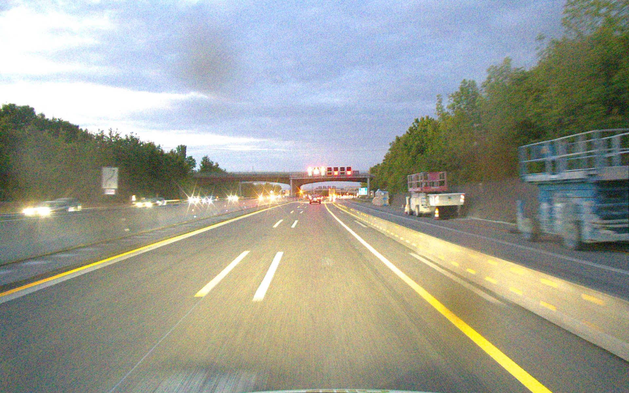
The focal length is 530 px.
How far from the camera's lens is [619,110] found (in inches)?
1014

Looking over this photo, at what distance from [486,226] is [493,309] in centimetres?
1974

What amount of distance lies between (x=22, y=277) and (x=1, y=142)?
3004 inches

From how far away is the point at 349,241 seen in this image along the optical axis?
17.5m

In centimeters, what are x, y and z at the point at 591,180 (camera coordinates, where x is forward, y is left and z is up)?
(1464, -752, 34)

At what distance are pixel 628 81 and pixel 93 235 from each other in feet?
74.0

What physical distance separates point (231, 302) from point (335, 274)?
310cm

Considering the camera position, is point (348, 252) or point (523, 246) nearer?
point (348, 252)

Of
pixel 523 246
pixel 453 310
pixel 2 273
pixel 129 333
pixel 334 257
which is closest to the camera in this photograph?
pixel 129 333

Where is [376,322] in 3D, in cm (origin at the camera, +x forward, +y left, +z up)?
(643, -69, -149)

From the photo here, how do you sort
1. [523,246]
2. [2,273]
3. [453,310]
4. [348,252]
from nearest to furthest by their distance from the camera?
[453,310]
[2,273]
[348,252]
[523,246]

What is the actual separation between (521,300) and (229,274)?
5.28 m

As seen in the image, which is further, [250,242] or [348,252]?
[250,242]

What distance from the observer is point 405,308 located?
727 centimetres

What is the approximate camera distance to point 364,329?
6073 millimetres

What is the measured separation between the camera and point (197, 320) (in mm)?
6437

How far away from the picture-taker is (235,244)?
16.2 m

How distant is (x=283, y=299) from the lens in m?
7.79

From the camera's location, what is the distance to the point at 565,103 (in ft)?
85.5

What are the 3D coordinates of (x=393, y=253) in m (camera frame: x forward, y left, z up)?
(13.99, -1.95, -1.51)

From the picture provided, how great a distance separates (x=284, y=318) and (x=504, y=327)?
2.65 meters

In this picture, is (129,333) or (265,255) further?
(265,255)

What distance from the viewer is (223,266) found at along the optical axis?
1123 centimetres
